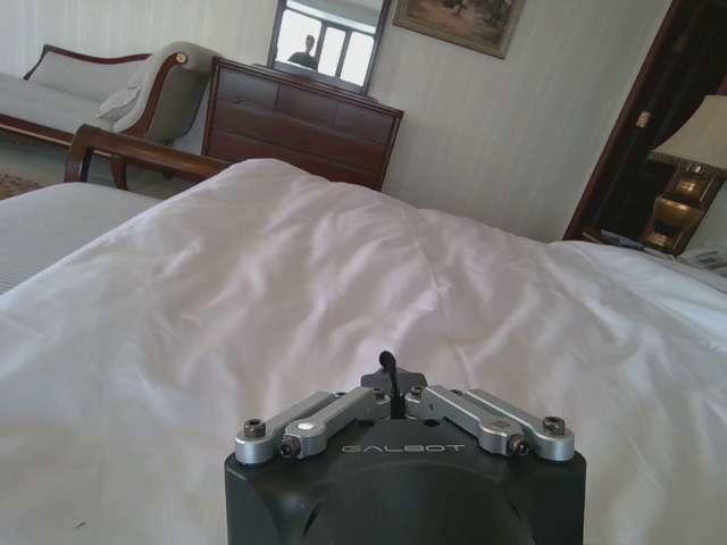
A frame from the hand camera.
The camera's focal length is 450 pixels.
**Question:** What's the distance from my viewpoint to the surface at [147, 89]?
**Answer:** 237.8 centimetres.

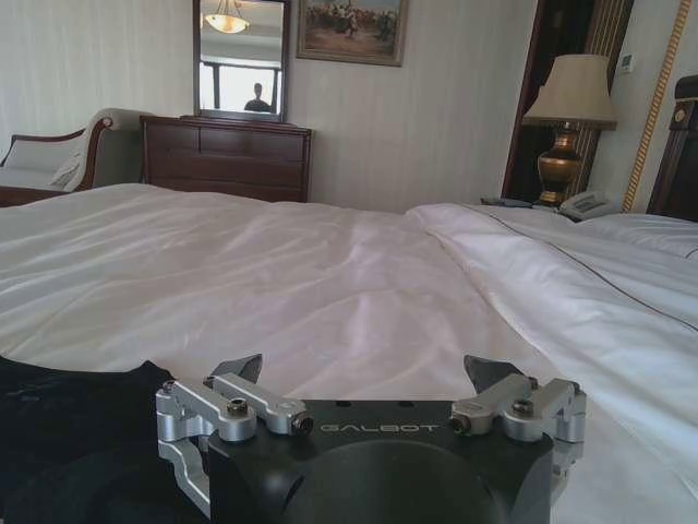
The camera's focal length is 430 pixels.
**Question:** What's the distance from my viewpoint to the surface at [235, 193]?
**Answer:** 300.1 centimetres.

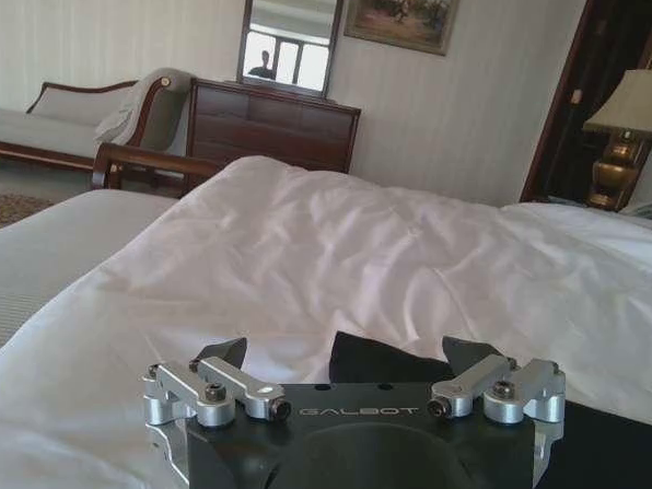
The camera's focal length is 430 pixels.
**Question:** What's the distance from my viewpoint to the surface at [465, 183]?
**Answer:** 364.3 centimetres.

